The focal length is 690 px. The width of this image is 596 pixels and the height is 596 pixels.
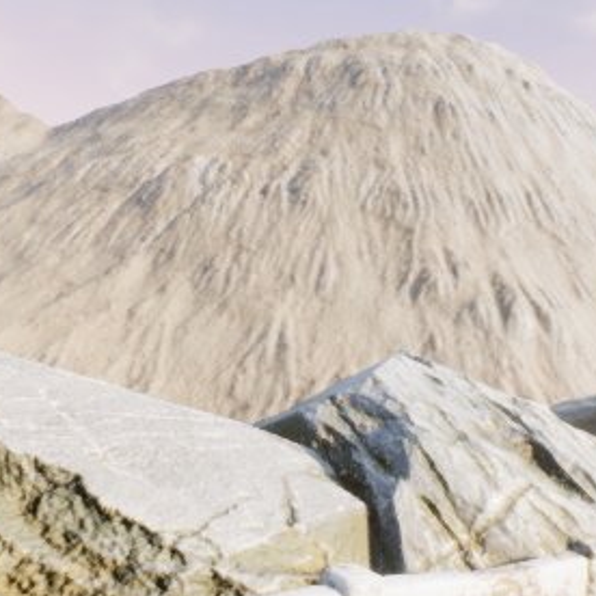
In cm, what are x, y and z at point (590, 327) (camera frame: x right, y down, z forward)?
(1997, 176, 4966)

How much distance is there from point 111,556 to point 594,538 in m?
9.58

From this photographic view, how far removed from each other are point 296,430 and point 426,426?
354cm

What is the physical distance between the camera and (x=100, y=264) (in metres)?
53.7

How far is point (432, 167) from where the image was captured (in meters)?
63.7

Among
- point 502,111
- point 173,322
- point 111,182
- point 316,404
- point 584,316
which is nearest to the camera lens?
point 316,404

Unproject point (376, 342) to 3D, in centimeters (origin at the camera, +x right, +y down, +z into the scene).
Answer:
(495, 267, 4561)

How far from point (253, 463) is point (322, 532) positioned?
6.37 feet

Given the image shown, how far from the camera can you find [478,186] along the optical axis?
62.0m

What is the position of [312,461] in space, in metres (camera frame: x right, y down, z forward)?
(0.27, 3.65, 16.23)

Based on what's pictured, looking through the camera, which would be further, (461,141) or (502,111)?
(502,111)

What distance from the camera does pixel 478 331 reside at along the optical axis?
4654 centimetres

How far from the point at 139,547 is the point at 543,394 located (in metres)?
35.5

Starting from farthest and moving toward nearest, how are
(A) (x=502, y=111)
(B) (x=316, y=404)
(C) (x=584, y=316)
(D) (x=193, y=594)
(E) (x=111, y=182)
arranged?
(A) (x=502, y=111), (E) (x=111, y=182), (C) (x=584, y=316), (B) (x=316, y=404), (D) (x=193, y=594)

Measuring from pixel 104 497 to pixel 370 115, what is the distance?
6487 centimetres

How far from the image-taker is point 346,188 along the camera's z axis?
198 feet

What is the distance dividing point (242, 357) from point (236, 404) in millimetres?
4102

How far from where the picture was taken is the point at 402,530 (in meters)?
14.4

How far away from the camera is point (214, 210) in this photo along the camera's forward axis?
58.0 metres

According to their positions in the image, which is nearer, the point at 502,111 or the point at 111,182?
the point at 111,182

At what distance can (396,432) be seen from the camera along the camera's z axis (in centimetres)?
1611

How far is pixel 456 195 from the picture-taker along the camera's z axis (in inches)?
2386

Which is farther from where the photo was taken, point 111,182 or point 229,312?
point 111,182
